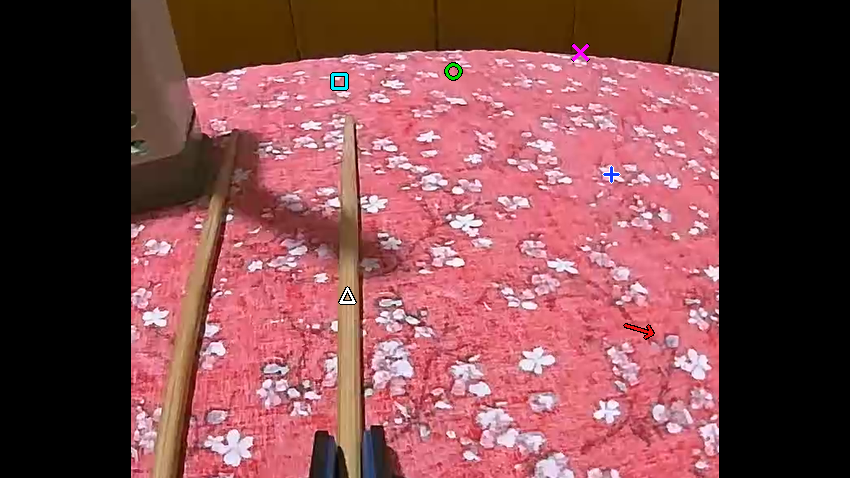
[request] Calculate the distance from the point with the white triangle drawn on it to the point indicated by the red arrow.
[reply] 4.1 inches
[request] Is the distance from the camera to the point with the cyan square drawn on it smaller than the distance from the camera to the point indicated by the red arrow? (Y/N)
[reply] N
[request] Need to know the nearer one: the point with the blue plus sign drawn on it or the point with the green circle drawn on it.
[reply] the point with the blue plus sign drawn on it
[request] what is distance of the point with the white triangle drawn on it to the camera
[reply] 6.5 inches
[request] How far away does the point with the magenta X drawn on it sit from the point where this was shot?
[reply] 56.6 inches
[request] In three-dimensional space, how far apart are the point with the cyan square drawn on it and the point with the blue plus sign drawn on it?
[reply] 6.5 inches
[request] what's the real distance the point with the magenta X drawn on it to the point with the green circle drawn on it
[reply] 51.7 inches
